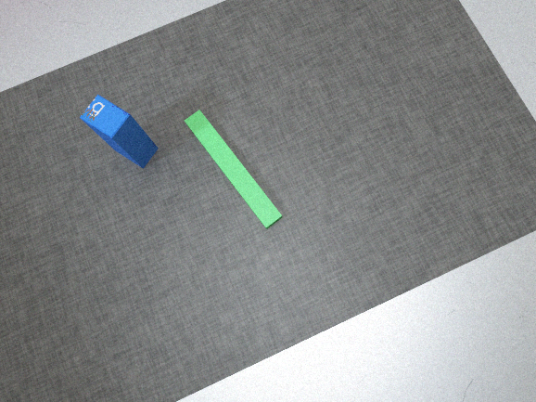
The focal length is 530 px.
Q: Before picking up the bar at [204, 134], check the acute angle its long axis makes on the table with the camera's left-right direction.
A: 53°
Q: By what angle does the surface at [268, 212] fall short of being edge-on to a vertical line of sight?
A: 90°
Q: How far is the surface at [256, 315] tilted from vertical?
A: 90°
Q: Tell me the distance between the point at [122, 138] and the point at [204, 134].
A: 0.07 m
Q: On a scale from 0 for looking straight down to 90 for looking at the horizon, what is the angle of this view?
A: 15°
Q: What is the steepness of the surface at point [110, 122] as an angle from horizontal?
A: 0°
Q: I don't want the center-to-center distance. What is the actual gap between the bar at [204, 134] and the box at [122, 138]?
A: 0.03 m
